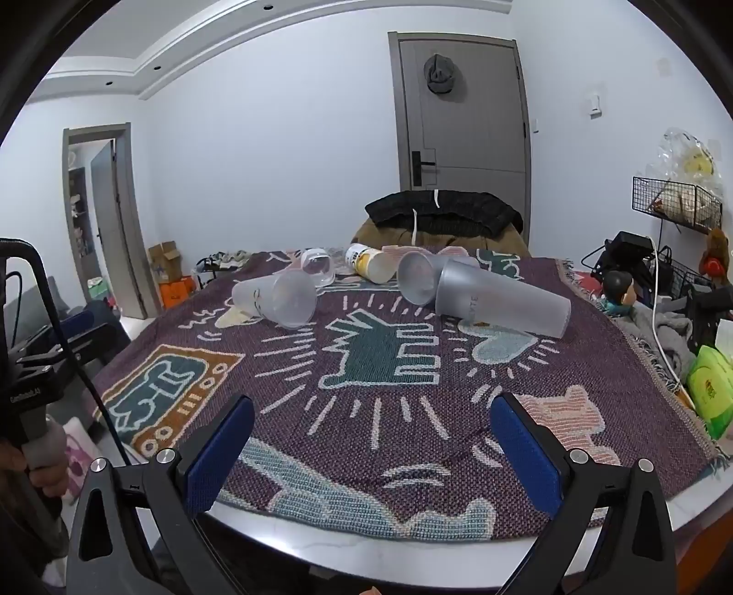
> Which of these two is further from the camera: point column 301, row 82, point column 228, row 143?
Point column 228, row 143
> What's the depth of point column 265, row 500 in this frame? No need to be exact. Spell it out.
Seventeen centimetres
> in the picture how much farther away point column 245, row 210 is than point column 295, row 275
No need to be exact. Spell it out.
One hundred fifty-six centimetres
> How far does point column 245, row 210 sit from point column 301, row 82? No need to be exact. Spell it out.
One hundred eight centimetres
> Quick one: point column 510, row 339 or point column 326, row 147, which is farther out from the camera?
Point column 326, row 147
